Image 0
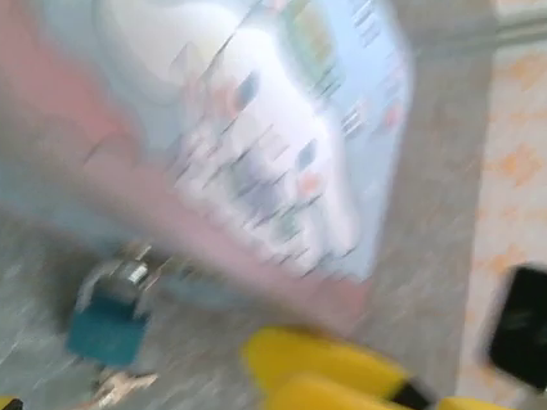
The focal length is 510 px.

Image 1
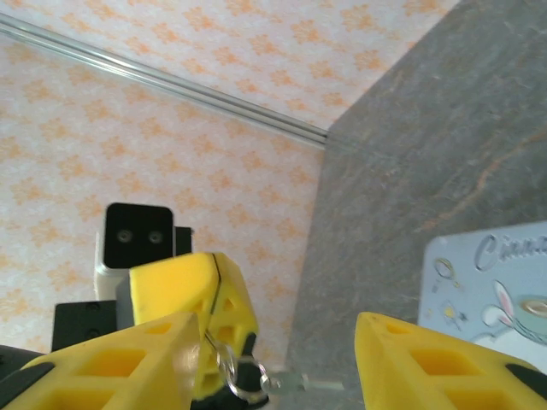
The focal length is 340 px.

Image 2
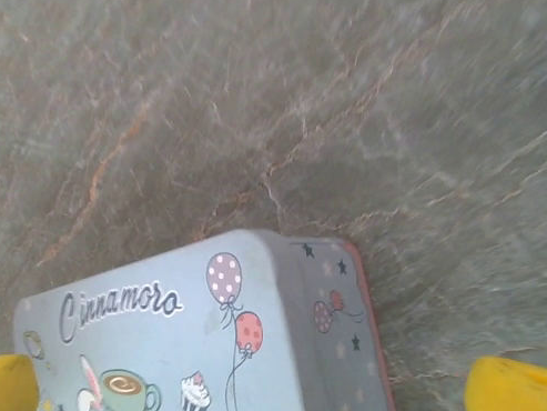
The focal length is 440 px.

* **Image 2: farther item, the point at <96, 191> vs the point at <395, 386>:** The point at <96, 191>.
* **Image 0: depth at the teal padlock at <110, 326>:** 16.3 cm.
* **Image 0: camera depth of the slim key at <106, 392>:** 18.8 cm.
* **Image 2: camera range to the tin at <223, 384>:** 14.3 cm.
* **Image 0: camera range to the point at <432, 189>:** 51.6 cm.
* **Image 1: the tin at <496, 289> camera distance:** 19.6 cm.
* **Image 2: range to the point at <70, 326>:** 19.5 cm.
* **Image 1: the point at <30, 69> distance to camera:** 72.1 cm.
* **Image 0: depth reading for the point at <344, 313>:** 19.2 cm.
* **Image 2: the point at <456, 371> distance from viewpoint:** 17.4 cm.
